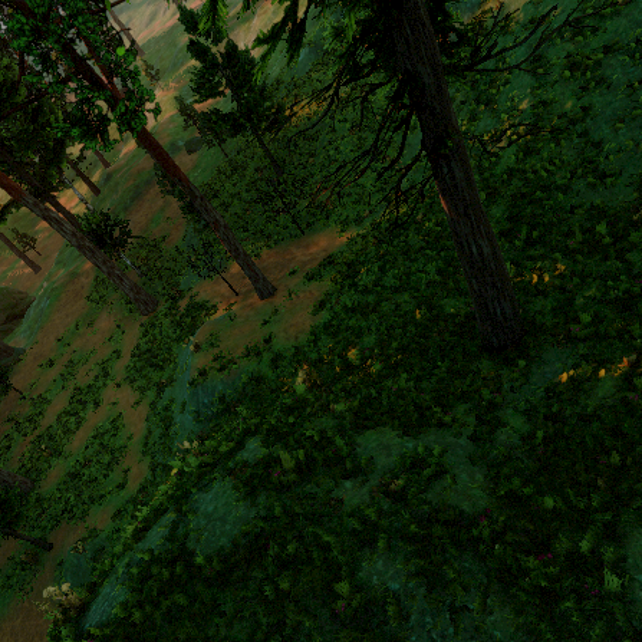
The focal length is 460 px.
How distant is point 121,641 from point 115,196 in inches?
1737

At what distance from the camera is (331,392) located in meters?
12.0

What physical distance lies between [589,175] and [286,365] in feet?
36.2

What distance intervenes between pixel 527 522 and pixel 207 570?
4.64 m

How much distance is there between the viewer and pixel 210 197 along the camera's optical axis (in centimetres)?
3232

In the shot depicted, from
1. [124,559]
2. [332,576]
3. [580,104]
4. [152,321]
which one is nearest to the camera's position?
[332,576]

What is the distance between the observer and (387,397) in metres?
10.1

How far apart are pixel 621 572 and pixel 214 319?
60.7ft

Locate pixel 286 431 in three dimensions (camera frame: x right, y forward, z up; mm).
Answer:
(-725, 9850, -2416)

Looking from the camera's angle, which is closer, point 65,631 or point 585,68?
point 65,631

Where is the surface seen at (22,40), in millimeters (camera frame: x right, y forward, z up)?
(-7783, 12984, 7280)

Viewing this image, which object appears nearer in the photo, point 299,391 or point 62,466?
point 299,391

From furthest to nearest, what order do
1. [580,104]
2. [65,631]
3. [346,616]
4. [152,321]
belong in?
[152,321] → [580,104] → [65,631] → [346,616]

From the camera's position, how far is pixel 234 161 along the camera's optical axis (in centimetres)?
3331

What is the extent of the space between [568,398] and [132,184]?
42.9 m

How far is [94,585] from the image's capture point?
28.7 ft

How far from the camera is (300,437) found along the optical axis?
30.5 ft

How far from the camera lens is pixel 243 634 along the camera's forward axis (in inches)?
225

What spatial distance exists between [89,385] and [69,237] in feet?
27.5

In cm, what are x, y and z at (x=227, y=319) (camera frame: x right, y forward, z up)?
(-414, 2093, -1)

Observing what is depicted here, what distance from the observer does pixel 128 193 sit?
1664 inches

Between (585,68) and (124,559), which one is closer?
(124,559)

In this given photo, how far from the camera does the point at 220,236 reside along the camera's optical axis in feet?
63.0
